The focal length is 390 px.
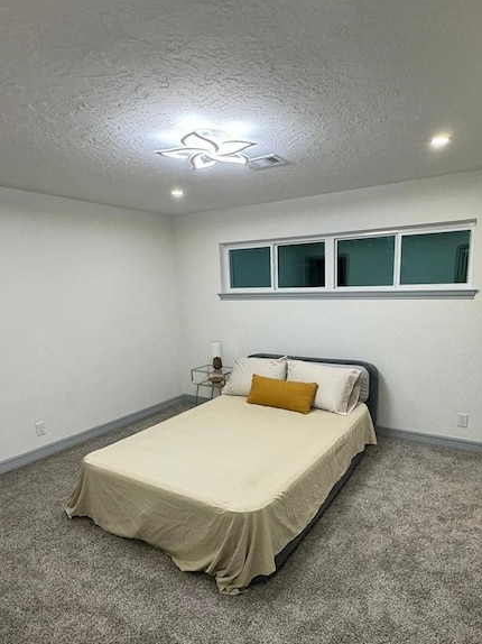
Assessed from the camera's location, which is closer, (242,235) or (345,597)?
(345,597)

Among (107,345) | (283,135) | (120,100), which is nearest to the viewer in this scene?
(120,100)

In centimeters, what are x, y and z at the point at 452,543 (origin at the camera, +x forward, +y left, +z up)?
(209, -128, -134)

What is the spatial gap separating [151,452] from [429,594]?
1.83 meters

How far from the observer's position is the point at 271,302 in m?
4.35

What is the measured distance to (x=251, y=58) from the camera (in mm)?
1668

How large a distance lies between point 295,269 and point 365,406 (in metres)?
1.69

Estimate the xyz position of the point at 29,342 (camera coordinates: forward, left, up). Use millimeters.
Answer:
(3615, 1875, -223)

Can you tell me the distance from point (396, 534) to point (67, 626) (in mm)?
1864

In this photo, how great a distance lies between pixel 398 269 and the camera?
3.64 meters

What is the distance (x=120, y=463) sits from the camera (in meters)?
2.41

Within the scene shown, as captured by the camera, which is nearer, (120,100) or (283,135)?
(120,100)

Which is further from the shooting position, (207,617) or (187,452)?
(187,452)

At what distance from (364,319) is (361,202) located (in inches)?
43.0

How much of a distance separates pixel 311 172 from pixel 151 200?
5.57 ft

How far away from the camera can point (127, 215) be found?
4.50 metres

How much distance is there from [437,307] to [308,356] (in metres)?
1.36

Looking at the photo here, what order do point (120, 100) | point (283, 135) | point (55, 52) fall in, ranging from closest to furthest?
1. point (55, 52)
2. point (120, 100)
3. point (283, 135)

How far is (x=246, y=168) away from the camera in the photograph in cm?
308

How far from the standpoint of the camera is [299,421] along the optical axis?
10.1ft

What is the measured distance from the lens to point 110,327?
4308 mm

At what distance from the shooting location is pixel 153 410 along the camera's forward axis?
4742mm

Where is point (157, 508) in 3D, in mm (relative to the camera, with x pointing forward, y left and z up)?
(2127, 471, -1079)
